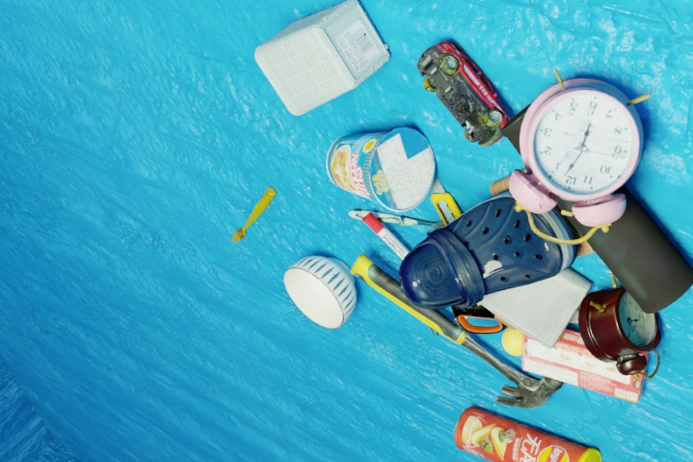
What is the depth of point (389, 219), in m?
1.154
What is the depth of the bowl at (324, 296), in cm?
132.8
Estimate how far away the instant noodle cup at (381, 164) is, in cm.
106.1
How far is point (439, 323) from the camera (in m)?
1.204
